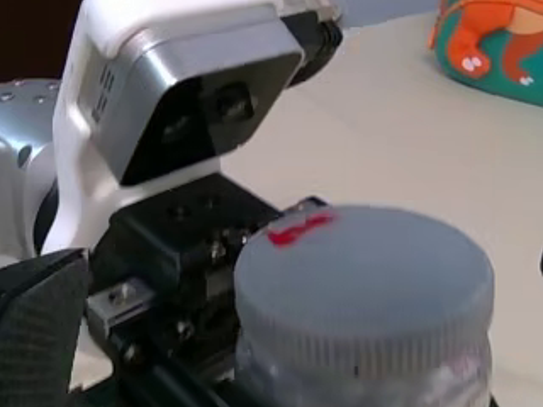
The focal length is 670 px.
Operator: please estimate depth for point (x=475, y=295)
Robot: 12.3 centimetres
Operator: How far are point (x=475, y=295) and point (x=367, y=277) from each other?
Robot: 2.0 centimetres
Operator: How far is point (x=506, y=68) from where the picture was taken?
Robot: 59.4 centimetres
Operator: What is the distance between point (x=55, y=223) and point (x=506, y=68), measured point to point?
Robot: 50.4 centimetres
